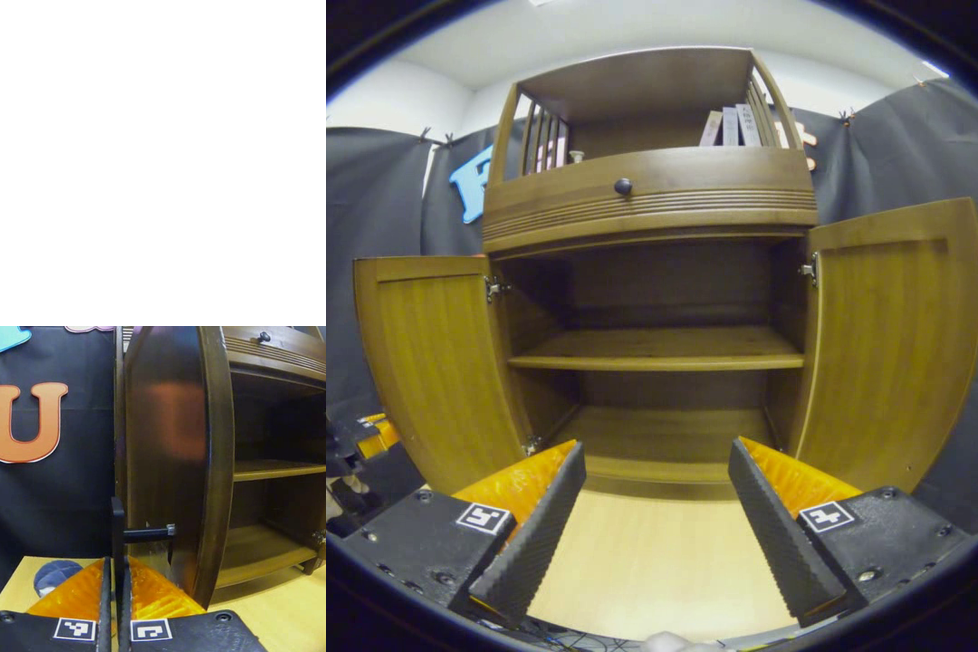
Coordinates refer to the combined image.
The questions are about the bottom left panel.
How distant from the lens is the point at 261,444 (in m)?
0.758

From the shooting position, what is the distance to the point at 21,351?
52.4 centimetres

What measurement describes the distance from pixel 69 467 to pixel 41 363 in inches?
16.04

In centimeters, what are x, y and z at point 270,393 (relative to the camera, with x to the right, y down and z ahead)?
(29.9, -27.1, 52.0)

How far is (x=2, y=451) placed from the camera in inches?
23.04

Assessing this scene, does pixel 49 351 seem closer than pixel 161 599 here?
No

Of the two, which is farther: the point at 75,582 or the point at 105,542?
the point at 105,542

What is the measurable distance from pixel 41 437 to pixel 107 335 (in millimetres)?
471

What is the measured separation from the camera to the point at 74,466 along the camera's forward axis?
689 mm

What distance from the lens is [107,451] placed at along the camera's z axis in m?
0.717

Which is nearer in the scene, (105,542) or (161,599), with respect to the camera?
(161,599)

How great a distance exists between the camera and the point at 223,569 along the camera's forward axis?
1.820 ft

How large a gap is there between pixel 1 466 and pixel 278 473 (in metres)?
0.754

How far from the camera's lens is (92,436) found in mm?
688

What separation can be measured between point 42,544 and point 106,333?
2.894 feet

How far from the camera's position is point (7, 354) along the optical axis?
50.6 cm

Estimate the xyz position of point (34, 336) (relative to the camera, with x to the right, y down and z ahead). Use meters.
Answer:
(-0.413, -0.577, 0.526)

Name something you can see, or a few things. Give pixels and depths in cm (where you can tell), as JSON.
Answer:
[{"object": "plush toy", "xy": [54, 575], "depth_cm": 31.0}, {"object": "bench", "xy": [300, 620]}]
